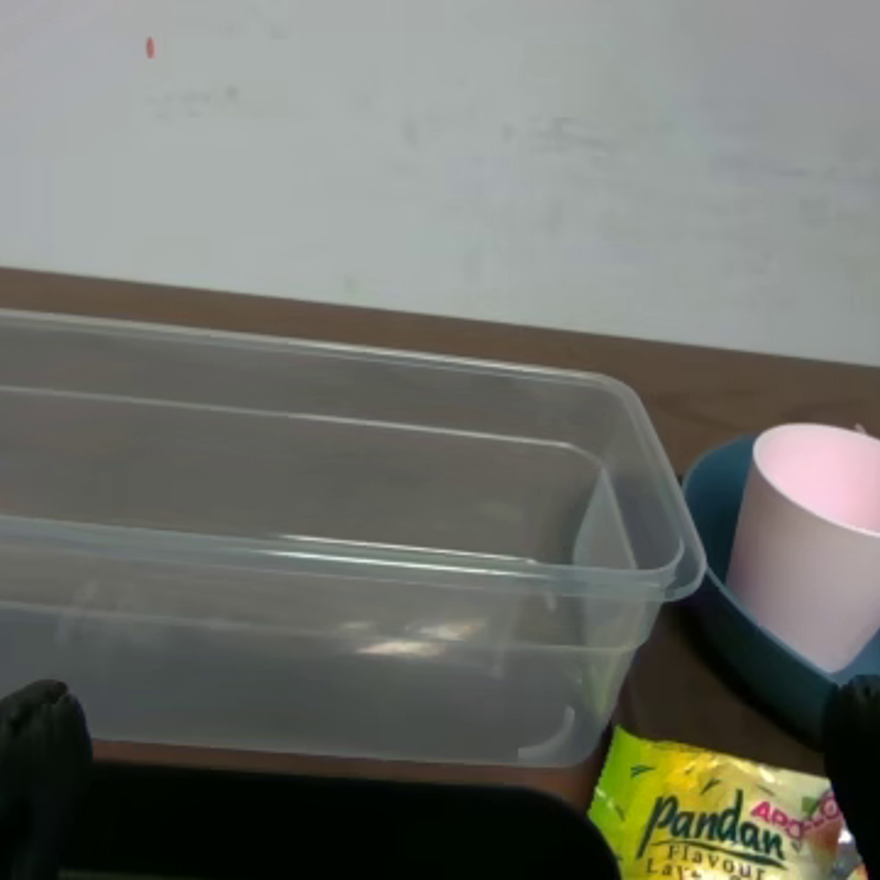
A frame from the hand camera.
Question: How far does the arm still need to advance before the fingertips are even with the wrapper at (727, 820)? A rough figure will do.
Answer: 9 cm

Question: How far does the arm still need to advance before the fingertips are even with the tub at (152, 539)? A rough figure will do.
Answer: 11 cm

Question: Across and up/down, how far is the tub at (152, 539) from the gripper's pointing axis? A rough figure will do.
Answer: left 8 cm and down 5 cm

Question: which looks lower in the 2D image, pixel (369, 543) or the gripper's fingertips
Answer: the gripper's fingertips

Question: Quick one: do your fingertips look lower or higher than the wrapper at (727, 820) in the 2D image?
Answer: higher

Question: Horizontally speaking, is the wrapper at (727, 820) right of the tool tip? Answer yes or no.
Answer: yes

